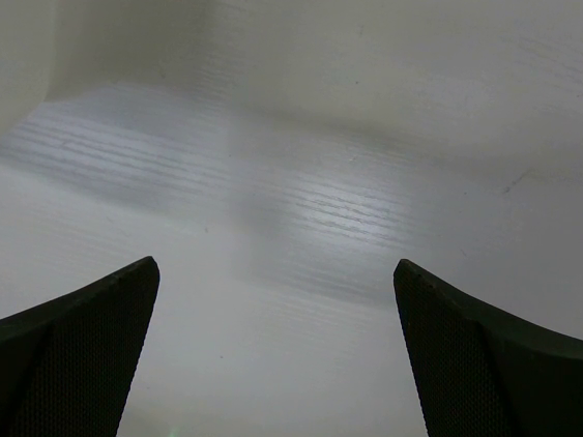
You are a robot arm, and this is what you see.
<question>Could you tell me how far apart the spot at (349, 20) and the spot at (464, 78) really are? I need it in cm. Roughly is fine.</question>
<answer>Looks like 5 cm.</answer>
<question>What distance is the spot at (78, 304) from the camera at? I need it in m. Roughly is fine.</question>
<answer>Approximately 0.10 m.</answer>
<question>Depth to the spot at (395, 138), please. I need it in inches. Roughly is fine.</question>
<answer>I'd say 7 in.</answer>
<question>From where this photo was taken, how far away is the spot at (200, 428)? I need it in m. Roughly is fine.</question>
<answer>It's 0.30 m away.</answer>
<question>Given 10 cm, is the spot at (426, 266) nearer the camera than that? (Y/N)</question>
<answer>N</answer>
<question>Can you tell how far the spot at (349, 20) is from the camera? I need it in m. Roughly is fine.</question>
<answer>The spot at (349, 20) sits about 0.16 m away.</answer>
